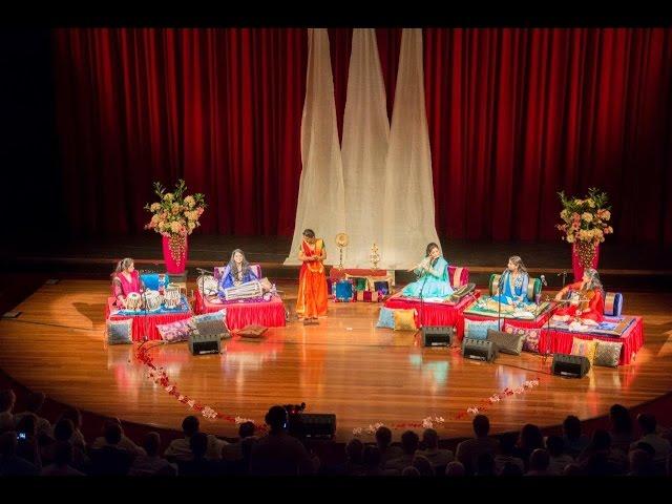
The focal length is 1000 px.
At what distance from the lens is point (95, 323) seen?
39.7 ft

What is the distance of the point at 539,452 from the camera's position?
240 inches

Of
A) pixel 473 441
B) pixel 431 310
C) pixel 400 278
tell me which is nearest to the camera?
pixel 473 441

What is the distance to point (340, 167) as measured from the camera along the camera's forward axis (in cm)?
1438

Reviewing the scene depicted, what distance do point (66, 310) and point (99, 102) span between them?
13.8 feet

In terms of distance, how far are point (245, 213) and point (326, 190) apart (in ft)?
5.95

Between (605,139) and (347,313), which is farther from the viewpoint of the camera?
(605,139)

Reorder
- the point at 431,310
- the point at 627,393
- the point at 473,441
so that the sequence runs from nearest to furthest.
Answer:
1. the point at 473,441
2. the point at 627,393
3. the point at 431,310

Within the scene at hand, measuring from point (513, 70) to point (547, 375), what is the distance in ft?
19.7

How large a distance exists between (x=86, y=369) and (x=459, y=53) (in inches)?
292

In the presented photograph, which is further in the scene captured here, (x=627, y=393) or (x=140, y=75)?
(x=140, y=75)

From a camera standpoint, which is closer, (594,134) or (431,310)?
(431,310)

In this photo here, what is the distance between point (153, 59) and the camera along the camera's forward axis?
15328mm

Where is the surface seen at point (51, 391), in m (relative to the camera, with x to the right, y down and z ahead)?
(-2.80, 1.37, 9.87)

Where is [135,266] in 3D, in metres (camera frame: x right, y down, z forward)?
(-2.83, 0.20, 14.20)

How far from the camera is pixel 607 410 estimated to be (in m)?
9.30

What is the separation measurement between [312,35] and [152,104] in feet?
9.36

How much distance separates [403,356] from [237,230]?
18.6ft

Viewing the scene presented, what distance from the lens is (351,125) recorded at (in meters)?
14.4

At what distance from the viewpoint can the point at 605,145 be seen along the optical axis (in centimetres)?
1482

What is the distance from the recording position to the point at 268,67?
49.9ft

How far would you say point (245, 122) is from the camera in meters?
15.4

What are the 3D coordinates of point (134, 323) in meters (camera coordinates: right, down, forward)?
(-2.25, 0.81, 11.23)
